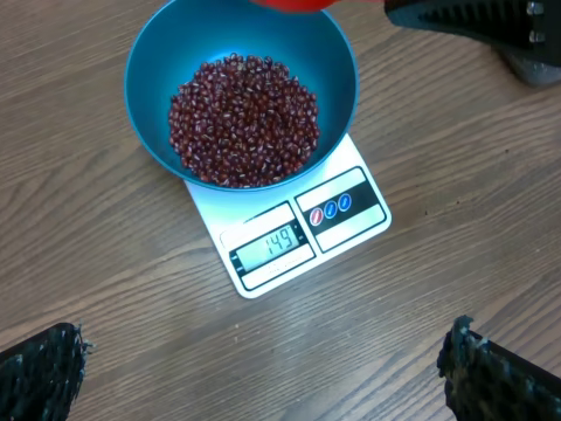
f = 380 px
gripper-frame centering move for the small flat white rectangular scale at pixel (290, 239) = right by 0.8 in, down by 3.8 in
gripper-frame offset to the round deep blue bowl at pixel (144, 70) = left by 3.7 in, up by 1.6 in, forward by 9.3 in
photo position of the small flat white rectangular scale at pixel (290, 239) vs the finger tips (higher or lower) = higher
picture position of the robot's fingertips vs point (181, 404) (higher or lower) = higher
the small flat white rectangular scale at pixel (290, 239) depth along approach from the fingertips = 8.6 in
